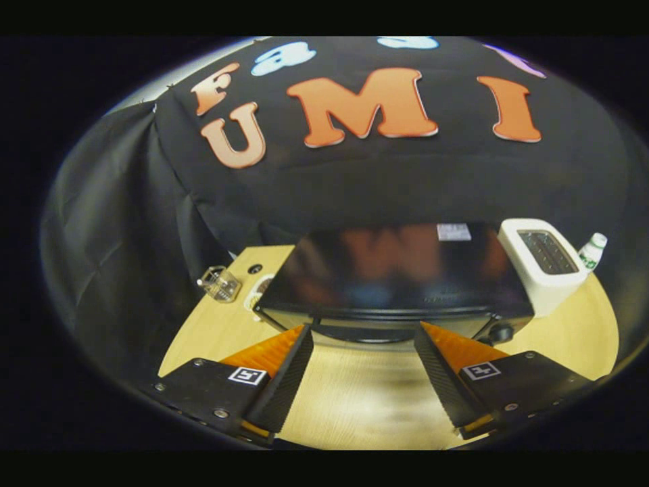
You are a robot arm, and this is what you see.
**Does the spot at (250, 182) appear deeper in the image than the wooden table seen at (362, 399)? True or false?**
true

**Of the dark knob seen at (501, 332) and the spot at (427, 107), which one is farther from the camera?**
spot at (427, 107)

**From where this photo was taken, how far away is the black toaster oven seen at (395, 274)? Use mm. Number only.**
322

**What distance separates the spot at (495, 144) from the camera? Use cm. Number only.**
41.4

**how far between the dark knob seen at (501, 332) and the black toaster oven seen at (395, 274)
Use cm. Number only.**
18.9

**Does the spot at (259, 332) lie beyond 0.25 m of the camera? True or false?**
true

